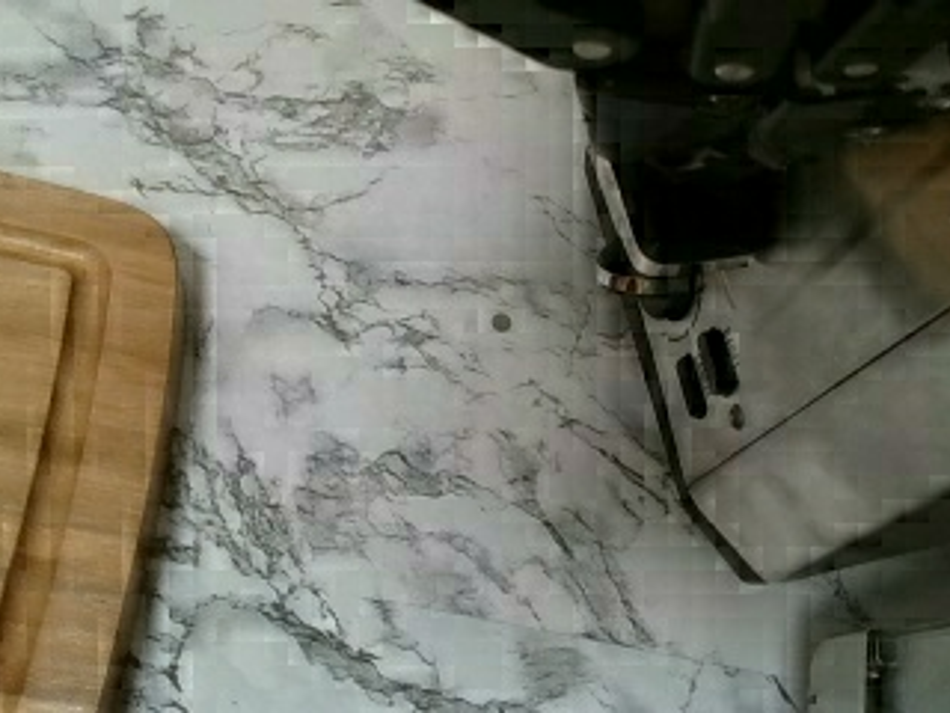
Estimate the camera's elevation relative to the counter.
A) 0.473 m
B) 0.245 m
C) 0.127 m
B
